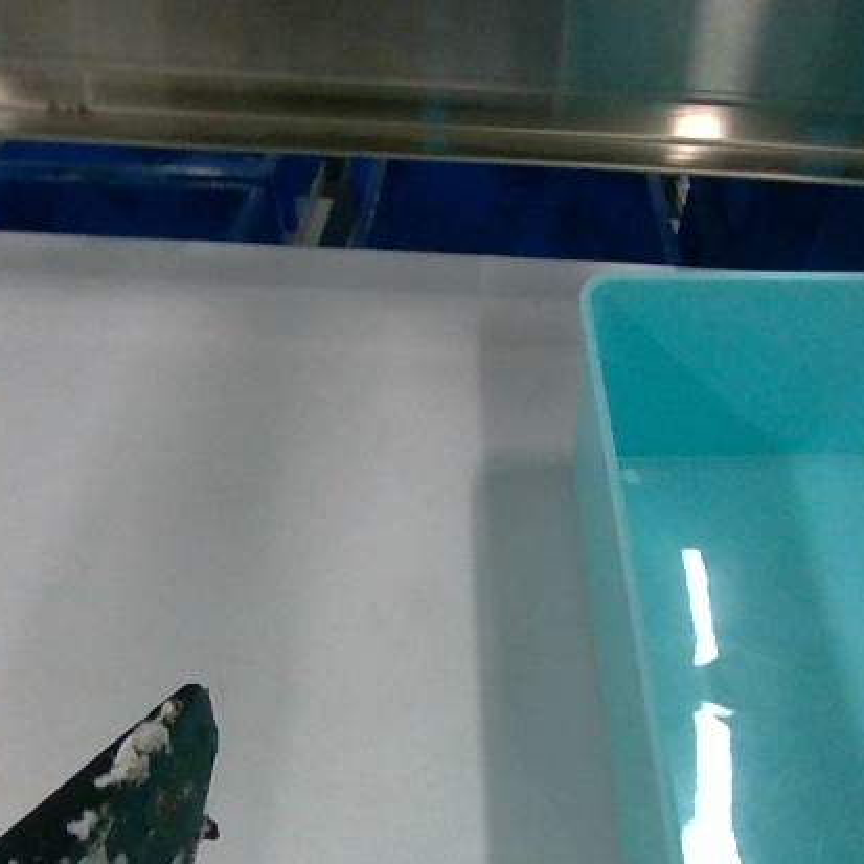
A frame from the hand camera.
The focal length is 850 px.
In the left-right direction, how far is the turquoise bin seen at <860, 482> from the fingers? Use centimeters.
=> Just about 15.5 cm to the right.
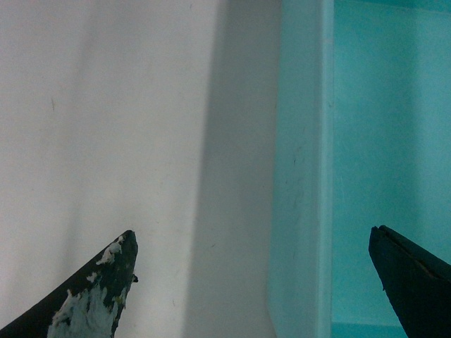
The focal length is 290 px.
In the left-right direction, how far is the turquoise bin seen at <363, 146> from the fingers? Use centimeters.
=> Just about 7.6 cm to the right.
